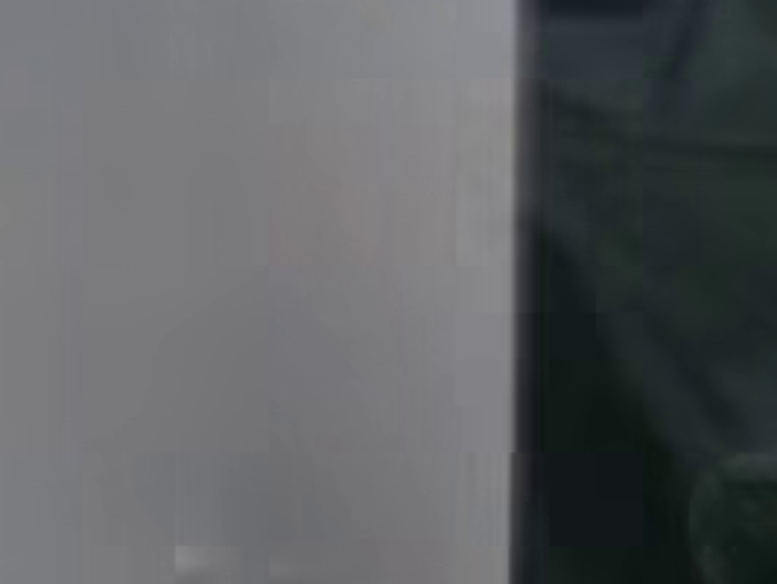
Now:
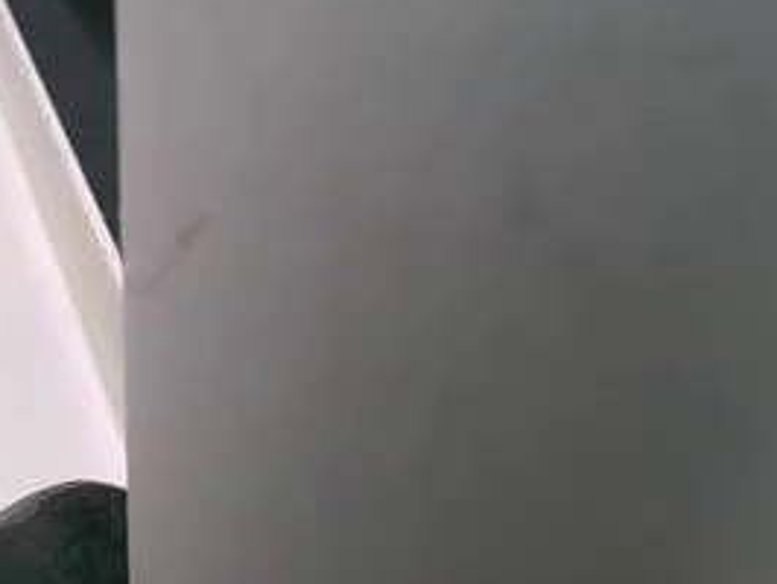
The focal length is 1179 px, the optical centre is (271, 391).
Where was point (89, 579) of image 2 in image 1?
on the gripper
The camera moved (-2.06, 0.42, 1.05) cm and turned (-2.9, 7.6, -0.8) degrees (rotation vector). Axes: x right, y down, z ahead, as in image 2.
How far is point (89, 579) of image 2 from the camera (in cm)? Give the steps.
Same point in image 1: it moves with the camera, so can't triangulate
Depth by eye ≈ 7.0 cm
